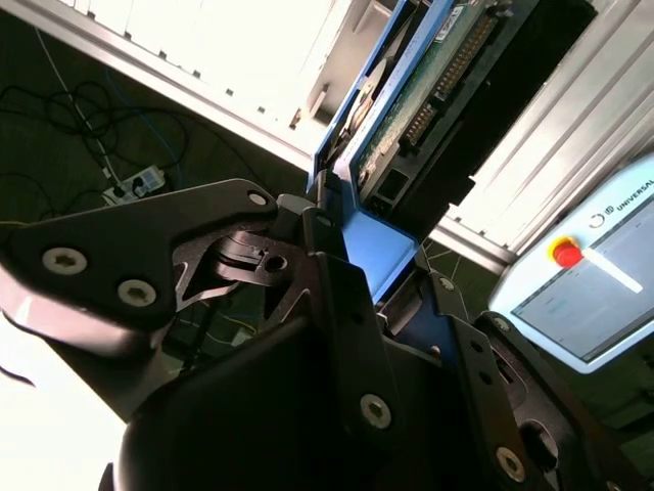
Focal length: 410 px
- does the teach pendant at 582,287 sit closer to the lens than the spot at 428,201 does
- No
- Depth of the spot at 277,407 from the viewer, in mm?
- 66 mm
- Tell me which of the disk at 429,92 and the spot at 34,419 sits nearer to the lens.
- The spot at 34,419
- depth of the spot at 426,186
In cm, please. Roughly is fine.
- 13 cm
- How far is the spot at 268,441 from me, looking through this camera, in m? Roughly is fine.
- 0.06 m
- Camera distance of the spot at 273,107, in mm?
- 456 mm
